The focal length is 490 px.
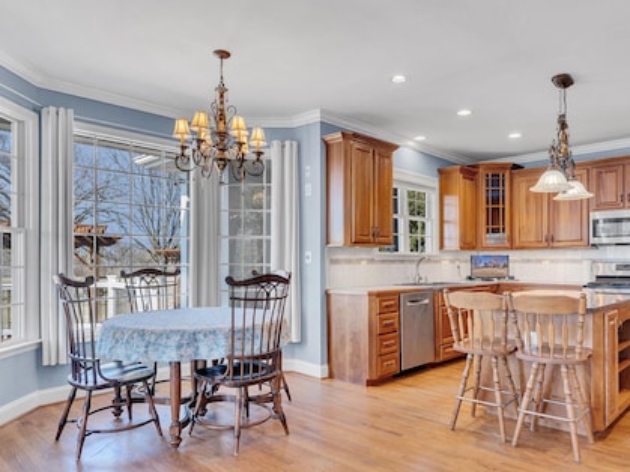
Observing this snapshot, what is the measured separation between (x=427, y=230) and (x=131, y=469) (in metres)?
4.85

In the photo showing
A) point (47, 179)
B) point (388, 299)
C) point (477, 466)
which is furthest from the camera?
point (388, 299)

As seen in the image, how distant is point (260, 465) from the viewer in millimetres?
2737

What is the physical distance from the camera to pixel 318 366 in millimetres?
4835

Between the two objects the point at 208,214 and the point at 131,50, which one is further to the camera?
the point at 208,214

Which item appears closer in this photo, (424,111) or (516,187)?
(424,111)

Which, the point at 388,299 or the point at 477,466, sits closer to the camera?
the point at 477,466

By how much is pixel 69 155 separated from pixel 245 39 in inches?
71.4

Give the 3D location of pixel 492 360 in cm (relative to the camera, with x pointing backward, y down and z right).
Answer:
(-326, 86, 123)

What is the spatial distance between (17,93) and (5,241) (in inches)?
43.7

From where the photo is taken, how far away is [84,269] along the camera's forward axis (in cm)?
429

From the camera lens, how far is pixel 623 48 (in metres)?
3.33

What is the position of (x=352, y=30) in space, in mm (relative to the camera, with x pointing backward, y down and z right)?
(-3177, -1316, 248)

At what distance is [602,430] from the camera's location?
3040 mm

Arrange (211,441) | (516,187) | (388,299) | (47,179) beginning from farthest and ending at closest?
(516,187), (388,299), (47,179), (211,441)

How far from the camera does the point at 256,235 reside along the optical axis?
5.18m

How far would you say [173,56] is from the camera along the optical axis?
361cm

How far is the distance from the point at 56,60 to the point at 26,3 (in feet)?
2.68

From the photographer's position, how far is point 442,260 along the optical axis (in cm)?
671

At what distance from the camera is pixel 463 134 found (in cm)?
578

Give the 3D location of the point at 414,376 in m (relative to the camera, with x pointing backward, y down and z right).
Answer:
(-4.89, 1.45, 1.03)

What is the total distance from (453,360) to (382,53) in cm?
361

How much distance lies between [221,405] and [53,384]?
54.9 inches
